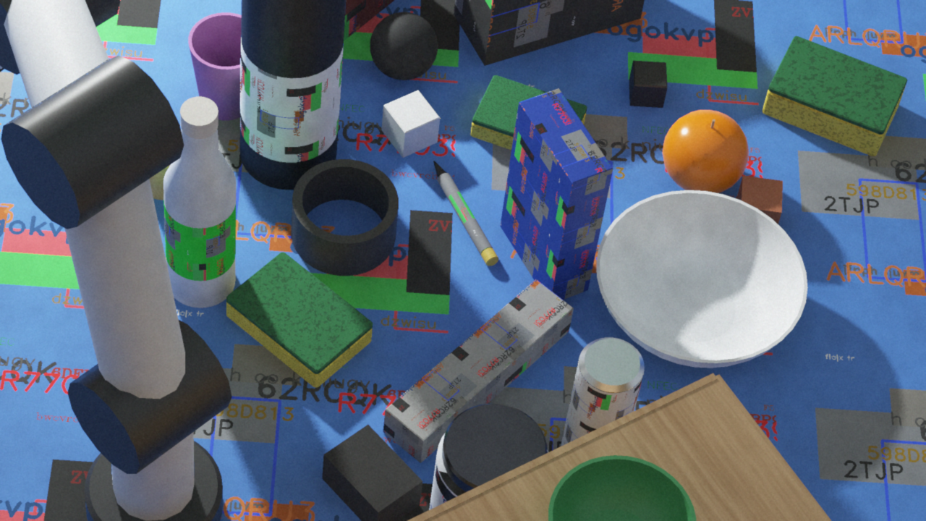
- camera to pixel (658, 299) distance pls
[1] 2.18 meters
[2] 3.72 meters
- [1]
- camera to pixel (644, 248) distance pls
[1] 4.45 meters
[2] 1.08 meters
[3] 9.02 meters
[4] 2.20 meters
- [4]
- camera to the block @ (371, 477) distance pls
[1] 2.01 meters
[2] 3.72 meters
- [1]
